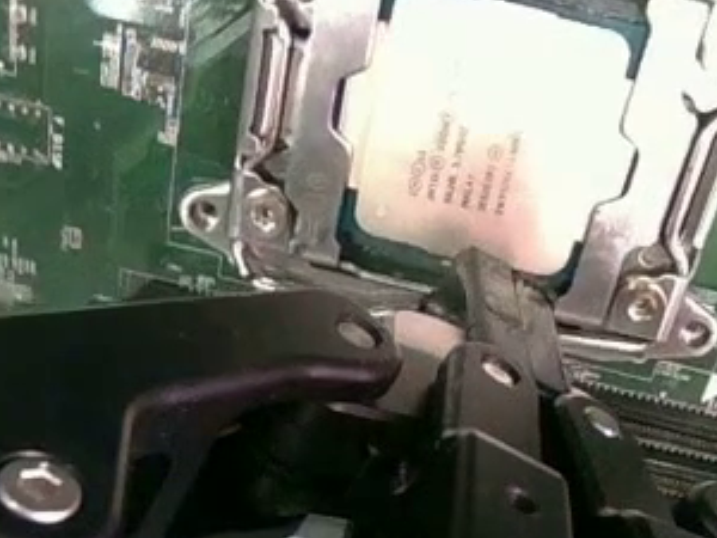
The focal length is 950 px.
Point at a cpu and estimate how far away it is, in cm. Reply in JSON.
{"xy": [488, 125], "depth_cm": 15.9}
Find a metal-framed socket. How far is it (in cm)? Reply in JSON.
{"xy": [280, 104], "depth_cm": 16.2}
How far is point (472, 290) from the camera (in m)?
0.143
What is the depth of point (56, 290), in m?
0.191
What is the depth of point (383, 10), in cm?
15.3
